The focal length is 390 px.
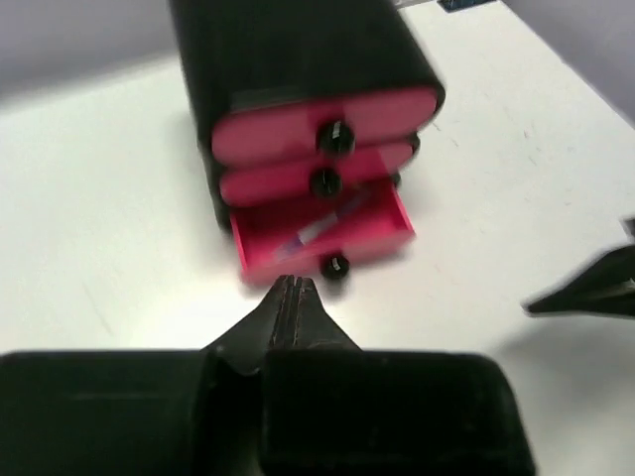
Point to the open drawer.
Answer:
(322, 248)

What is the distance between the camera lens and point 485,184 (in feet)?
1.56

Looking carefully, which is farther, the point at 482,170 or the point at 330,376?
the point at 482,170

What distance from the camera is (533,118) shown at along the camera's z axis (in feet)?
1.76

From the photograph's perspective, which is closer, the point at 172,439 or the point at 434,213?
the point at 172,439

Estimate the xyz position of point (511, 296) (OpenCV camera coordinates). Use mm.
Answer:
(216, 58, 416)

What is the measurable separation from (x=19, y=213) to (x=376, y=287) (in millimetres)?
378

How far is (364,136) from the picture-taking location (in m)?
0.31

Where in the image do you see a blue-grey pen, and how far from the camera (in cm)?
[327, 224], 41.2 cm

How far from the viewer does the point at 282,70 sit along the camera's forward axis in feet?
0.89

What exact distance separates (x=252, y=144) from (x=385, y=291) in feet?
0.69

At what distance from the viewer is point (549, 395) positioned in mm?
374

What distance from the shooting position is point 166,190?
0.43 metres

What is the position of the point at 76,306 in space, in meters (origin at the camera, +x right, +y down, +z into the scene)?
(-0.221, 0.062, 0.365)

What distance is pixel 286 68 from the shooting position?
273 mm

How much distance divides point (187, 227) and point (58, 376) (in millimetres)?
395

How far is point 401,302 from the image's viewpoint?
1.312 feet

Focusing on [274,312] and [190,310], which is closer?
[274,312]

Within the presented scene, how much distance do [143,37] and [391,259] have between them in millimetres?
423
